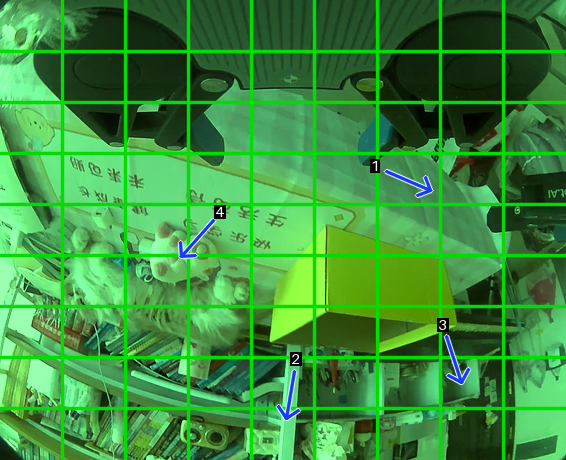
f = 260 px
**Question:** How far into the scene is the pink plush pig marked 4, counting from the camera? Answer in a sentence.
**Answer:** From the viewpoint of this photo, the pink plush pig marked 4 is 35.6cm away.

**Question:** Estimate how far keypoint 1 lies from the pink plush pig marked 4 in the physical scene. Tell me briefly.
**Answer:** Straight-line distance, the pink plush pig marked 4 to keypoint 1: 40.2cm.

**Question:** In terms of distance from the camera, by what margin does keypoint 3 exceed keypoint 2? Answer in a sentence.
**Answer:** The depth of keypoint 3 exceeds that of keypoint 2 by 49.4cm.

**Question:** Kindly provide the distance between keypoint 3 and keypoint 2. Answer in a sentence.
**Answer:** The segment joining keypoint 3 and keypoint 2 has a length of 117.7cm.

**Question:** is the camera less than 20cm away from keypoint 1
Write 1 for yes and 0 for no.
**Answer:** 0

